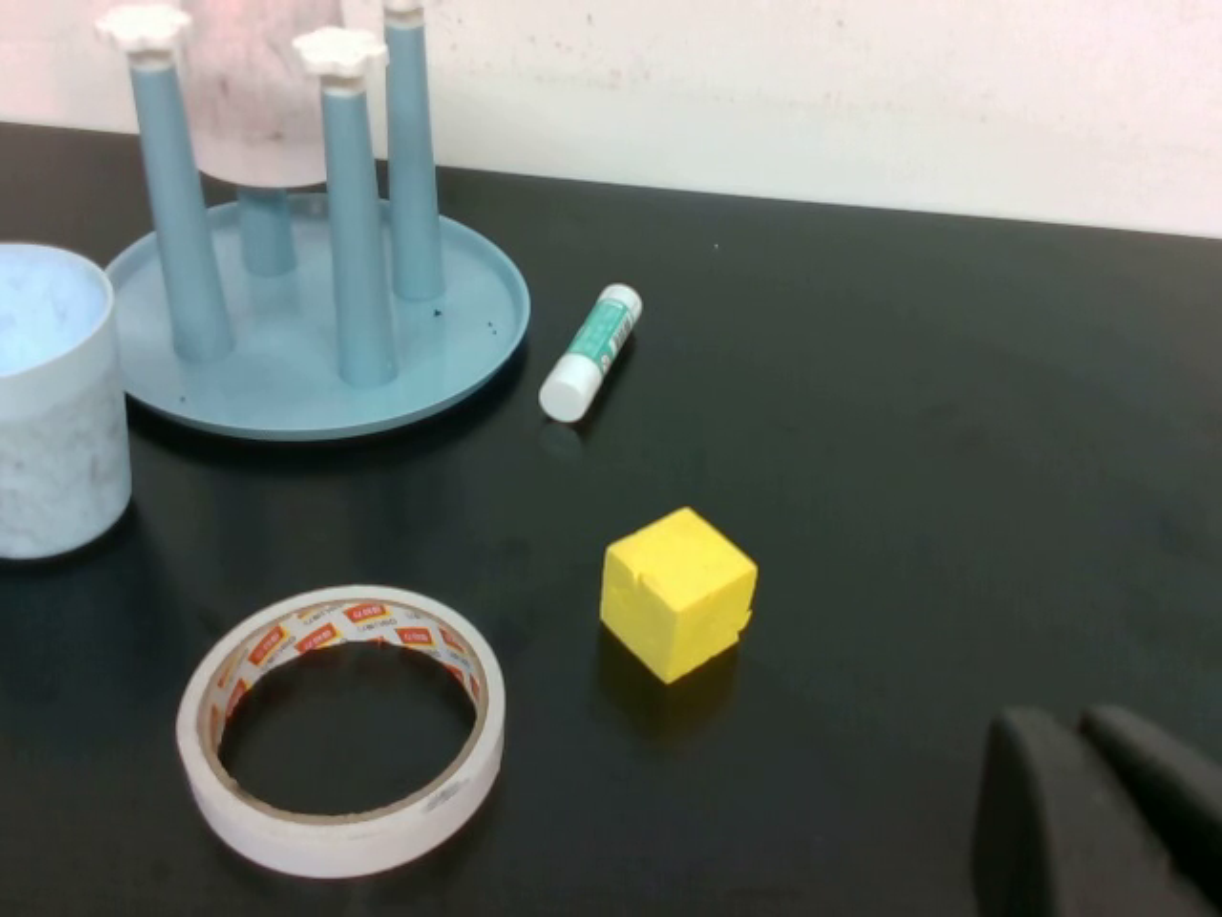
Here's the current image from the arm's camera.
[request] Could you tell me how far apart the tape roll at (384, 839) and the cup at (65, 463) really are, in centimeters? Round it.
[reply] about 18 cm
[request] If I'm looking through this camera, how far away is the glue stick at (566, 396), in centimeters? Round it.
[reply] about 52 cm
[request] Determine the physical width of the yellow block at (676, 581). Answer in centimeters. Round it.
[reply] about 6 cm
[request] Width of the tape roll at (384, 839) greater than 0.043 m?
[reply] yes
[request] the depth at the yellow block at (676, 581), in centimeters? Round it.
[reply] about 39 cm
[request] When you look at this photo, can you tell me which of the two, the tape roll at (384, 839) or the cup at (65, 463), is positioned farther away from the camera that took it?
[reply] the cup
